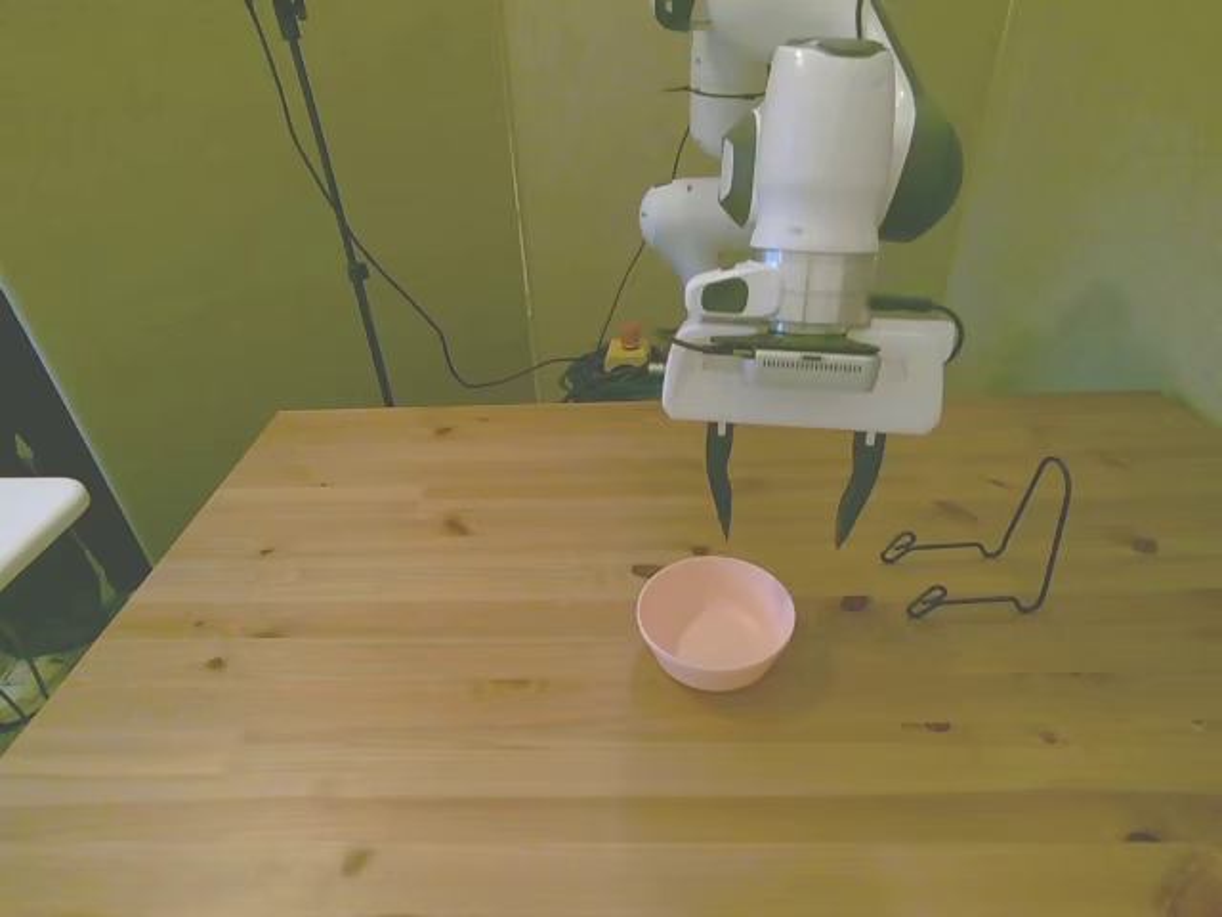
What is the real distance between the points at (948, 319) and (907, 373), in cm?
4.5
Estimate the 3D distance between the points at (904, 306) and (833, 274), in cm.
7.0
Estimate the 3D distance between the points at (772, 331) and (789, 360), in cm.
2.5
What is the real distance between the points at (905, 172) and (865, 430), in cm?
18.8
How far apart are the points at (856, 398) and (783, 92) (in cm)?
20.7
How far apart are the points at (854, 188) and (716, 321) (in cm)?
11.9
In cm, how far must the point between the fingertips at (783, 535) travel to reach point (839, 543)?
4.2
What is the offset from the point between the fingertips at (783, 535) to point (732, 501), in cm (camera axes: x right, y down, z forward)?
-4.3, -2.8, -1.4
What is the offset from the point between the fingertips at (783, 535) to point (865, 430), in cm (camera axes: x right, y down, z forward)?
5.0, -8.1, -4.5
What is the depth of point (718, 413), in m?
0.555
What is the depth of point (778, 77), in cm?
47.4
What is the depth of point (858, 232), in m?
0.487
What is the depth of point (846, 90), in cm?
45.5
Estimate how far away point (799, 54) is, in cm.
46.4
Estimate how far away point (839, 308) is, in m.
0.497
